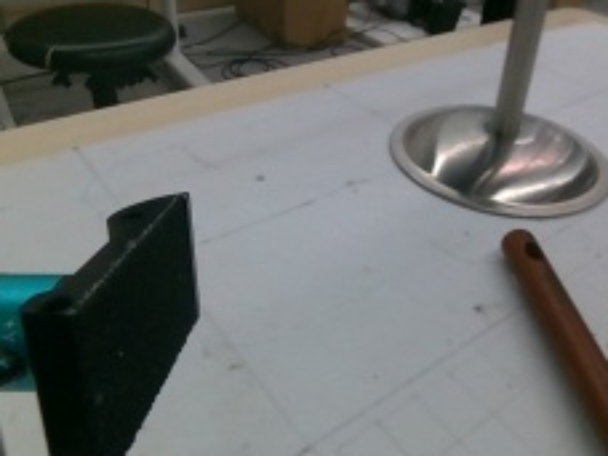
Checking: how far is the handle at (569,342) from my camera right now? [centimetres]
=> roughly 23.3 cm
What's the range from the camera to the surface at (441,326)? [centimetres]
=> roughly 26.1 cm
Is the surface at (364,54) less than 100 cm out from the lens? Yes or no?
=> yes
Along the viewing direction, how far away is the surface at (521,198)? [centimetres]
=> roughly 33.7 cm
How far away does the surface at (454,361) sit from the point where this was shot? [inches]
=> roughly 9.7 in
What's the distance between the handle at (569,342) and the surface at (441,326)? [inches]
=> roughly 2.2 in
